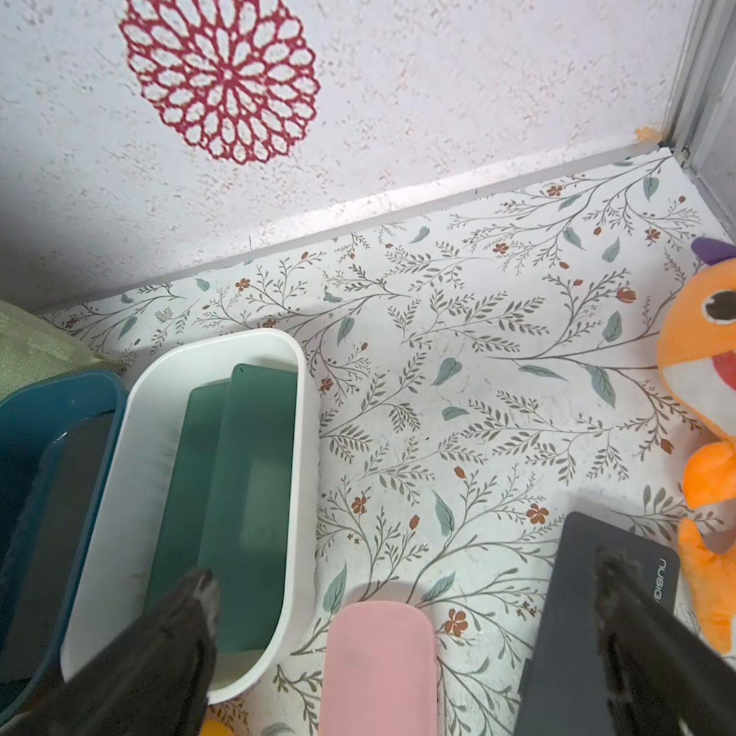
To reach the white bin at <305, 444>, the hand has to go left.
Along where the gripper points, the separation between its tips and the white bin at <305, 444> is 18.9 centimetres.
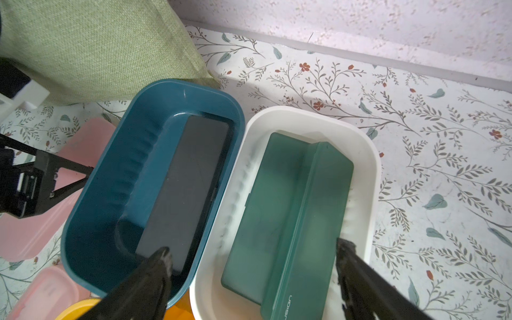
To reach the white bin at <368, 166>, the hand has to go right.
Along where the gripper points, the separation between its tips and the white bin at <368, 166> is 12.6 centimetres.
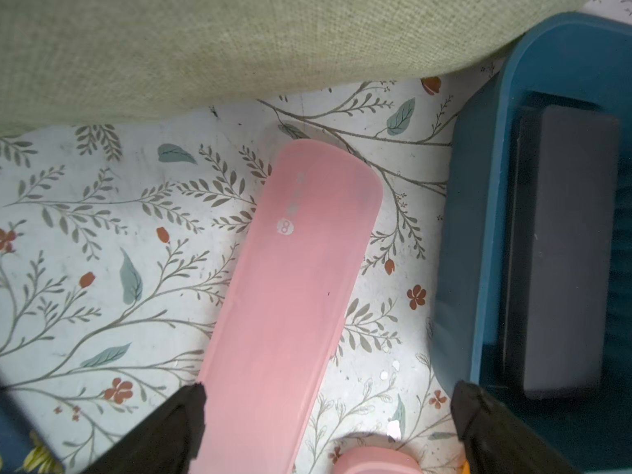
To reach the pink pencil case at <294, 299>, the hand has to go left.
Along where the gripper points, the separation between its tips and the pink pencil case at <294, 299> is 9.0 centimetres.
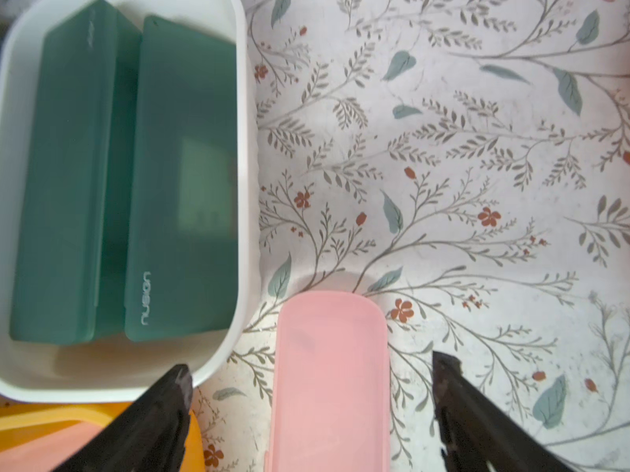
To reach the pink case at <330, 393>, the hand has to go right.
Along where the gripper points, the separation between its tips and the pink case at <330, 393> is 5.5 centimetres.
